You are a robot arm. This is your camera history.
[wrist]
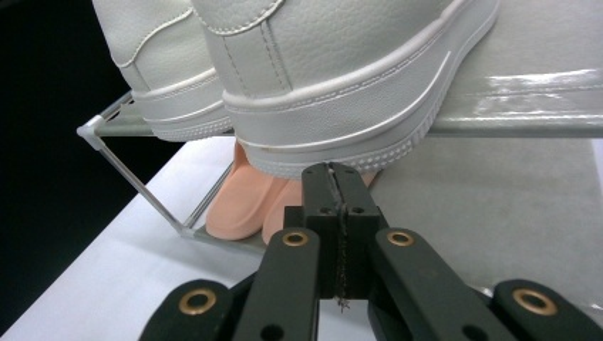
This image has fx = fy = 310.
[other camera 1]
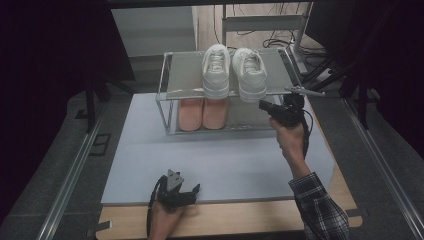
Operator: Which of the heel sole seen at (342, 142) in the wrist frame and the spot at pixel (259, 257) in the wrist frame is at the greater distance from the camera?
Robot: the spot at pixel (259, 257) in the wrist frame
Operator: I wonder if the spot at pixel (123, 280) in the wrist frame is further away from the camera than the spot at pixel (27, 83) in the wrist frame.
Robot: no
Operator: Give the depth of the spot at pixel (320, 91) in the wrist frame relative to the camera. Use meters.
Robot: 0.119 m
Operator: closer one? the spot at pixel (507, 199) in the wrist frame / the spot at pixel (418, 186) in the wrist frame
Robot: the spot at pixel (507, 199) in the wrist frame
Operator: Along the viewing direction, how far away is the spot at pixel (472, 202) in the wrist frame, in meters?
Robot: 0.311 m
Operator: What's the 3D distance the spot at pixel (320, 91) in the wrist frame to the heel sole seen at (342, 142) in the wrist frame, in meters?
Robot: 0.027 m
